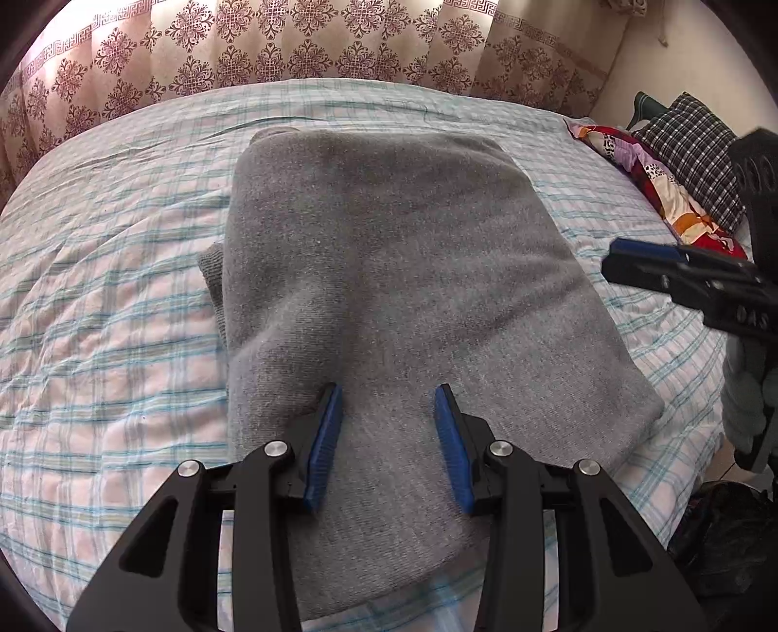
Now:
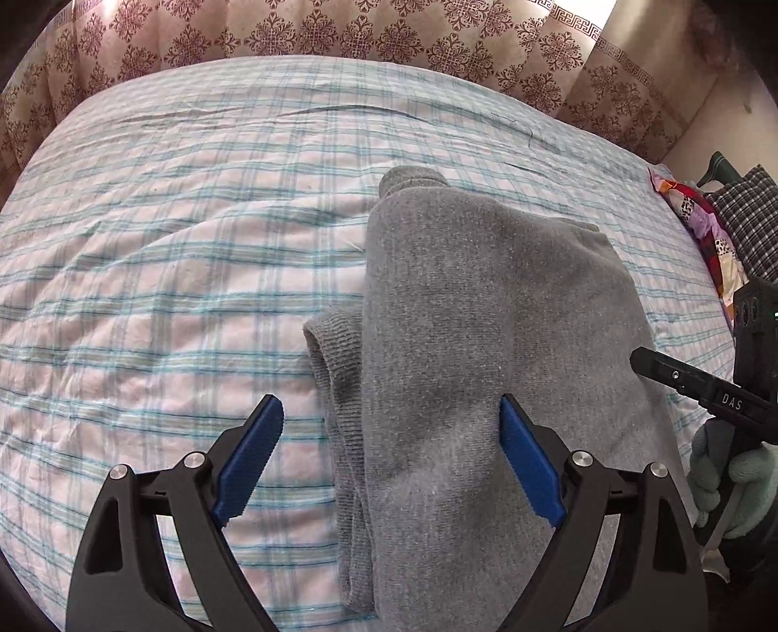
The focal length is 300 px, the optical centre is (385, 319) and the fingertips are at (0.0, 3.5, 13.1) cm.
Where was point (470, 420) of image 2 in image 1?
[296, 290]
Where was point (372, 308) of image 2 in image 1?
[227, 227]
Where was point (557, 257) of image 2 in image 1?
[406, 161]
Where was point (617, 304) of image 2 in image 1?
[505, 198]
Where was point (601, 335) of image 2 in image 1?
[473, 224]
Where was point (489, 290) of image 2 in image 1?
[310, 191]
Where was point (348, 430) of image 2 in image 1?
[221, 322]
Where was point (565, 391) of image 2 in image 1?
[421, 270]
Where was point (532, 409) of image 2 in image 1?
[379, 286]
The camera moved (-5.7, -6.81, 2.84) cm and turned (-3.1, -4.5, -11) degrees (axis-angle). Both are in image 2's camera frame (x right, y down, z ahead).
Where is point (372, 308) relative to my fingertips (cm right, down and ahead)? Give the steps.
Same point in image 1: (227, 227)
Lens distortion: too large to triangulate
Estimated depth ≈ 11.4 cm
Right of the camera = (x − centre x) × depth ÷ focal length = (372 − 385) × 11.4 ÷ 300 = -0.5 cm
Down from the camera = (y − centre y) × depth ÷ focal length = (308 − 319) × 11.4 ÷ 300 = -0.4 cm
From the fingertips = (right, down, depth) − fingertips = (-0.5, -0.4, 11.4) − (0.0, 3.5, 13.1) = (-0.5, -3.9, -1.7) cm
If I closed now, would that point be between the fingertips? no
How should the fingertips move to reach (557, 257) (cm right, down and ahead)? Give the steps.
Same point in image 1: (406, 161)
Lens distortion: too large to triangulate
Estimated depth ≈ 14.7 cm
Right of the camera ≈ 9.7 cm
Down from the camera ≈ -3.5 cm
From the fingertips = (right, down, depth) − fingertips = (9.7, -3.5, 14.7) − (0.0, 3.5, 13.1) = (9.7, -7.0, 1.6) cm
If I closed now, would that point be between the fingertips? no
